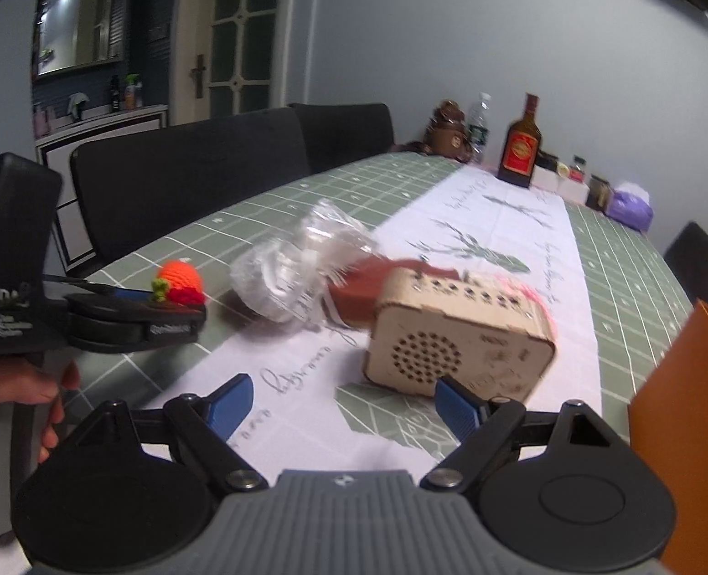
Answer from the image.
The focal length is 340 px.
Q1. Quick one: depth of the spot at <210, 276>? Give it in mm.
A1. 307 millimetres or so.

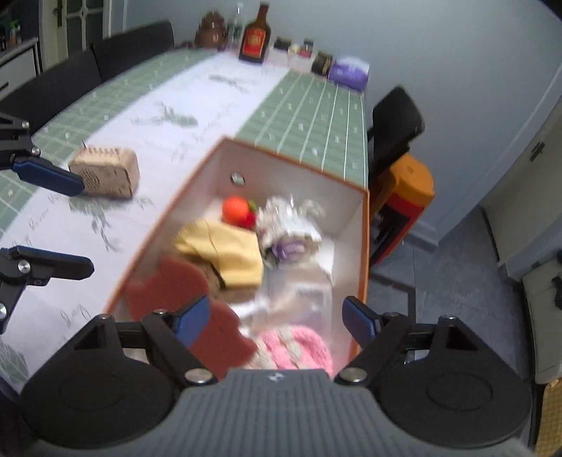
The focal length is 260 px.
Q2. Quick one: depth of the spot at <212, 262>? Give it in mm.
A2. 271 millimetres or so.

